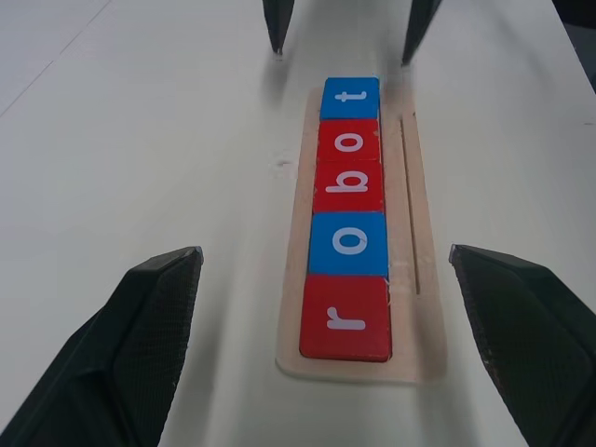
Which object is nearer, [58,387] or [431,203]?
[58,387]

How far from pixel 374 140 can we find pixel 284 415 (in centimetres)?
12.0

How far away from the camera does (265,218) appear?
0.585 ft

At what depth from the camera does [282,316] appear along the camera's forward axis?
148mm

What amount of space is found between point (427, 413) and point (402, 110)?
0.519ft

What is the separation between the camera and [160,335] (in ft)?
0.243

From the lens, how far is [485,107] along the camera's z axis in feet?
0.678

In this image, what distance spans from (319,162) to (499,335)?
106mm

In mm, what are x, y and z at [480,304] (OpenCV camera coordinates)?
(44, 19, 87)

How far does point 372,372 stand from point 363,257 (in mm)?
41

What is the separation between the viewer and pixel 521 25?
0.822 feet

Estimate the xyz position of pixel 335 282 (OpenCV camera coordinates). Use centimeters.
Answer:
(1.3, 2.0, 12.9)

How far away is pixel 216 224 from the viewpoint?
17.9cm

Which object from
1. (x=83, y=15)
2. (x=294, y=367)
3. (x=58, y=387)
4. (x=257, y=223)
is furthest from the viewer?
(x=83, y=15)

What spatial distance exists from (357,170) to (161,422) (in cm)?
11.9

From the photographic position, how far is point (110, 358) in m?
0.060

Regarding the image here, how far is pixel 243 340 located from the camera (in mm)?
143

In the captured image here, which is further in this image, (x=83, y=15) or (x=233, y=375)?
(x=83, y=15)

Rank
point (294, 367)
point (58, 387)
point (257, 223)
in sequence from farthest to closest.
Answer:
point (257, 223), point (294, 367), point (58, 387)

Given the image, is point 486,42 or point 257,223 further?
point 486,42

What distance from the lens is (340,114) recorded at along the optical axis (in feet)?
0.599

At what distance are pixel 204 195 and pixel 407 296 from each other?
11.3 cm

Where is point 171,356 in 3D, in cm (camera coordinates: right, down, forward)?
(-2.8, 2.9, 8.0)
